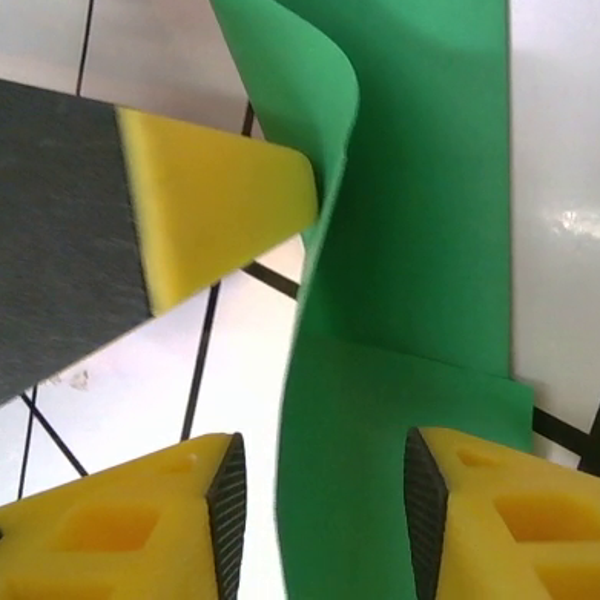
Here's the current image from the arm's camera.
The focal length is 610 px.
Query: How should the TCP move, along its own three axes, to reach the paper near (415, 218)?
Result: 1.8 cm right; 2.3 cm up; 3.9 cm forward.
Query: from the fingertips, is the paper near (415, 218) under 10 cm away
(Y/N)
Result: Y.
